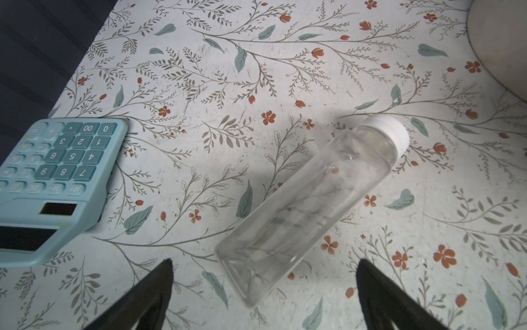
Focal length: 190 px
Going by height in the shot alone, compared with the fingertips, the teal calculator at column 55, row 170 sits higher.
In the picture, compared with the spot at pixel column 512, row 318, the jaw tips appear higher.
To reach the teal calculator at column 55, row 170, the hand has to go left.
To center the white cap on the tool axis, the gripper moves 9.2 centimeters to the right and 5.2 centimeters up.
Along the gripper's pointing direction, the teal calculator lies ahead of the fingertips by 10.7 centimeters.
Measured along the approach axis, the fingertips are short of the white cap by 7.4 centimeters.
